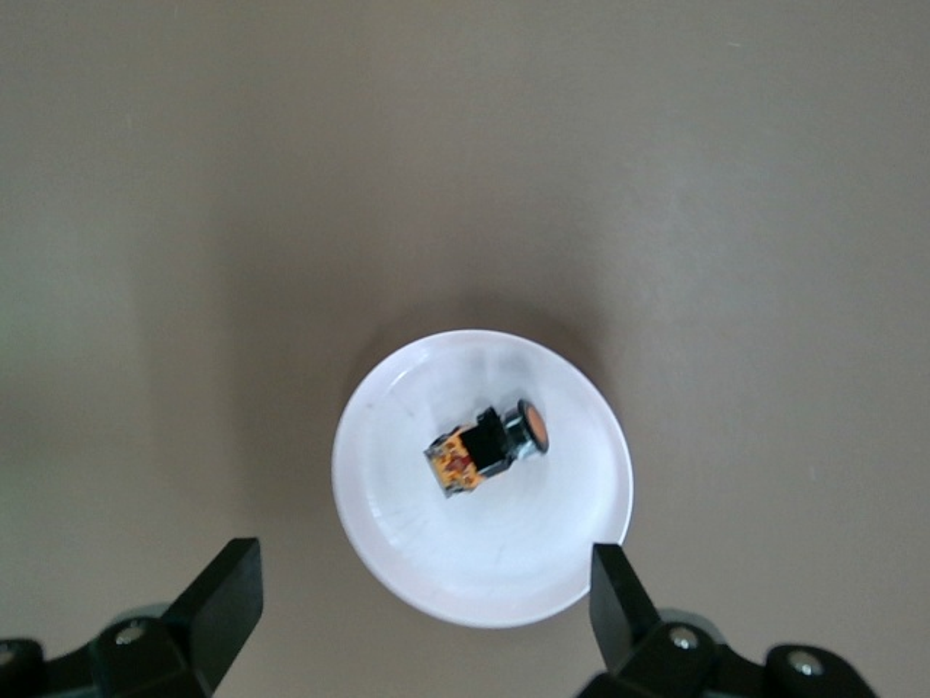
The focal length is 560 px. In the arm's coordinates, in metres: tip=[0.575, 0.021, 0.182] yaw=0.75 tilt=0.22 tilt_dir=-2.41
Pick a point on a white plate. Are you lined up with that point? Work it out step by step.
White plate: at (496, 556)
Going straight down, the gripper lands at: (509, 425)
Error right in the image ≈ -0.012 m
Error up in the image ≈ -0.092 m
Image right, in the arm's axes = (cos(yaw), sin(yaw)) = (cos(0.75), sin(0.75)) = (0.732, 0.682)
Image up, in the arm's axes = (-sin(yaw), cos(yaw)) = (-0.682, 0.732)
Move = error right · image right + error up · image up = -0.012 · (0.732, 0.682) + (-0.092) · (-0.682, 0.732) = (0.054, -0.076) m
Target = tip + move = (0.575, 0.021) + (0.054, -0.076) = (0.629, -0.055) m
Distance to move = √(0.054² + (-0.076)²) = 0.093 m
Lined up (within 0.02 m)? 0.093 ≥ 0.02, so no
